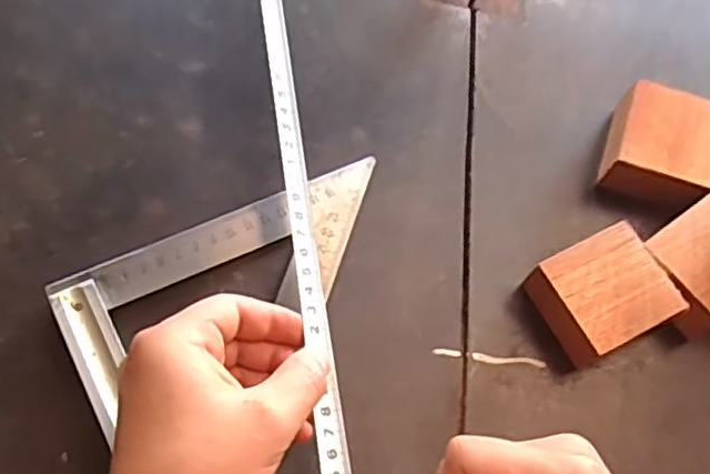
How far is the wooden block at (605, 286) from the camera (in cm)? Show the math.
Edges: (548, 330), (657, 262)
True size ~ 6.6 cm
Size in pixels = sqrt((657 - 548)**2 + (330 - 262)**2) = 128 px
Focal length ~ 710 px
Distance from the camera = focal length * true size / size in pixels = 710 * 6.6 / 128 = 36.6 cm
